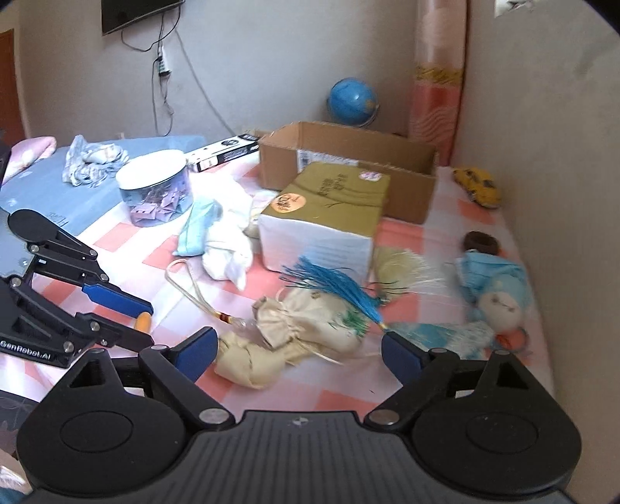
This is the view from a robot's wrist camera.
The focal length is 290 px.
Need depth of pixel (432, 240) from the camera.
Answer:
The camera is 302 mm from pixel (432, 240).
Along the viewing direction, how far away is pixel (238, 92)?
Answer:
I'd estimate 1272 mm.
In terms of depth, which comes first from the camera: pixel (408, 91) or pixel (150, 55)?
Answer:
Pixel (408, 91) is nearer the lens.
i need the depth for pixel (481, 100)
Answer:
Approximately 495 mm.
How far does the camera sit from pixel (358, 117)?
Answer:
The camera is 1026 mm from pixel (358, 117).
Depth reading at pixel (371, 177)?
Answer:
I'd estimate 283 mm.
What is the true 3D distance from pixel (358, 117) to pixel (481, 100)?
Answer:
Roughly 600 mm.
